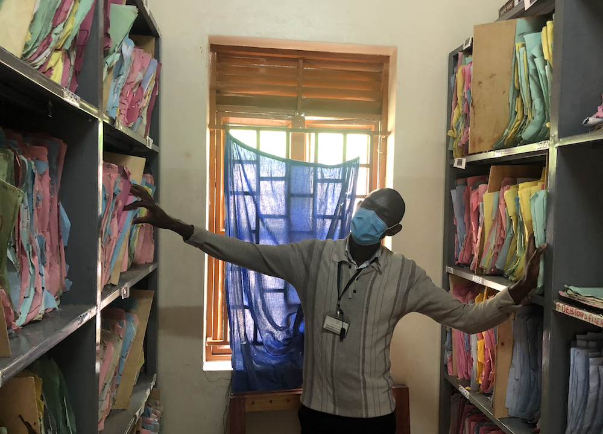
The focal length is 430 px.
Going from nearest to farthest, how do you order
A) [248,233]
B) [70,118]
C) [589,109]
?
[70,118] < [589,109] < [248,233]

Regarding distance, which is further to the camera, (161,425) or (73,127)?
(161,425)

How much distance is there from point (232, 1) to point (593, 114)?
5.54ft

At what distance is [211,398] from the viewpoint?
222cm

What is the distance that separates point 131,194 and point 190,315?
2.94ft

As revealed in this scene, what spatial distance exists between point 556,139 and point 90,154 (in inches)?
55.0

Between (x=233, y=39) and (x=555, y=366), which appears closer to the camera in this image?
(x=555, y=366)

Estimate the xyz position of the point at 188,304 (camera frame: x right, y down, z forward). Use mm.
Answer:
(-574, 444, 2191)

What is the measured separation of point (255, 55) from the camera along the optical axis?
7.79ft

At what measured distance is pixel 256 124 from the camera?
7.93 feet

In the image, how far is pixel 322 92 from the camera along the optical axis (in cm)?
241

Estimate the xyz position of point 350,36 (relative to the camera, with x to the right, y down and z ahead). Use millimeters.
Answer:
(254, -942, 2256)

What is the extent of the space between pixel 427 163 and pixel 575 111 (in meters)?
0.97

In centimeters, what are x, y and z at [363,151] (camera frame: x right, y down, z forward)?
(35, -37, 245)

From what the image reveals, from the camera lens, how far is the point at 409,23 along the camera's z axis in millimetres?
2293

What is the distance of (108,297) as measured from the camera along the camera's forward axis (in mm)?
1279

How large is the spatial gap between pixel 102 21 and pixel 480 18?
1.98m

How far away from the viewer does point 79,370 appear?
116 centimetres

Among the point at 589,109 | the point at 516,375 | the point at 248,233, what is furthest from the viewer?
the point at 248,233

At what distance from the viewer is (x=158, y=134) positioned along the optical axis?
6.99 feet

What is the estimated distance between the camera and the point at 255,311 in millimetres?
2162

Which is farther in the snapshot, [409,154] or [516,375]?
[409,154]

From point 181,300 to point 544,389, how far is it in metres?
1.61
